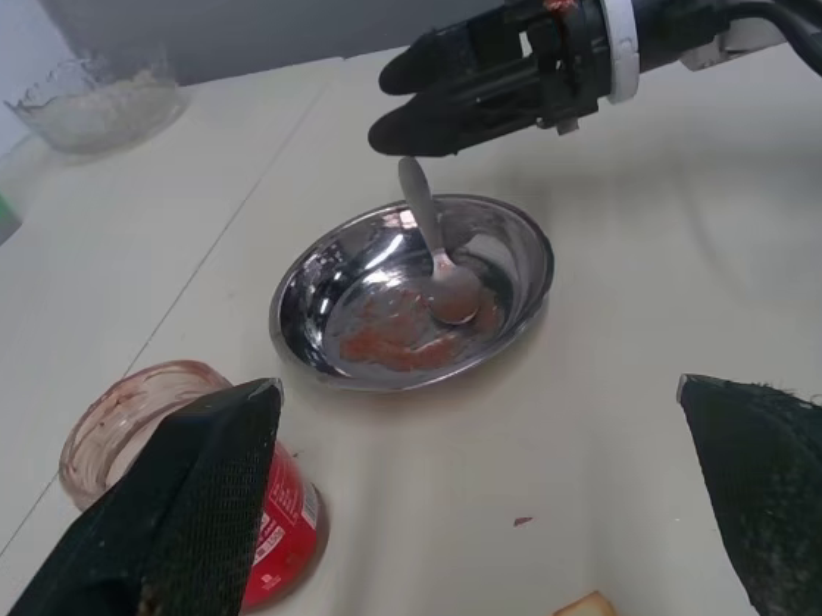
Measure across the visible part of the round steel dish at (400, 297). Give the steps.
Physical span ≈ 13.3 cm
Opposite edges: (273, 344), (548, 244)
Span in the image = √((548 - 273)² + (344 - 244)²) = 293 px
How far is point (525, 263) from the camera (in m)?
0.276
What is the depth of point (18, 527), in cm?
26.1
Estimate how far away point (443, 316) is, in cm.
28.3
